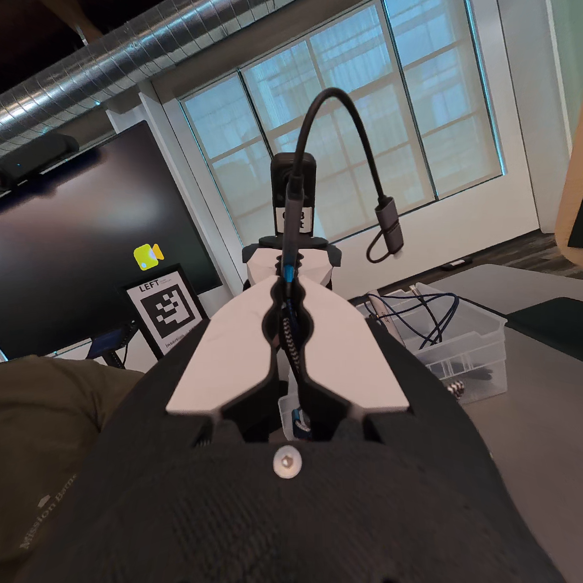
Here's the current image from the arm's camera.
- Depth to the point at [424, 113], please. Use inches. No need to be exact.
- Roughly 103 inches.
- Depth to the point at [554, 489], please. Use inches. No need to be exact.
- Roughly 8 inches.
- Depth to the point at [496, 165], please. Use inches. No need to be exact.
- Roughly 105 inches.
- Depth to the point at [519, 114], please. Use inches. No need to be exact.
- Roughly 97 inches.
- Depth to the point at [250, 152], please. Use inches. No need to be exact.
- Roughly 108 inches.
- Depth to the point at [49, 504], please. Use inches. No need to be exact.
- Roughly 11 inches.
